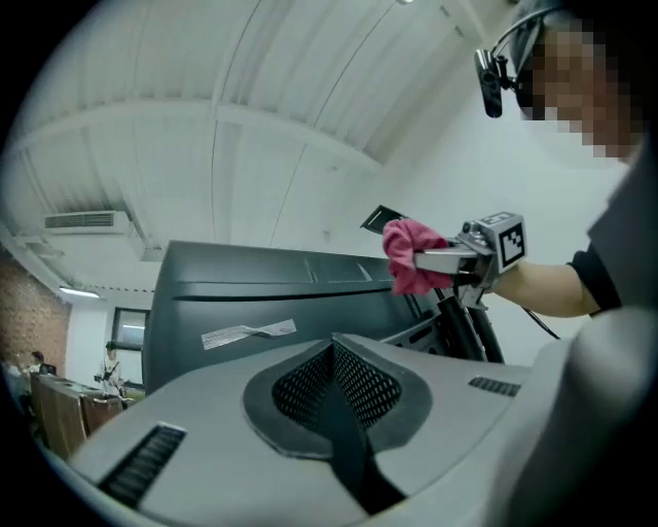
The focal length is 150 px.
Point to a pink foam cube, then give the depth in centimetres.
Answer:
no pink foam cube in this image
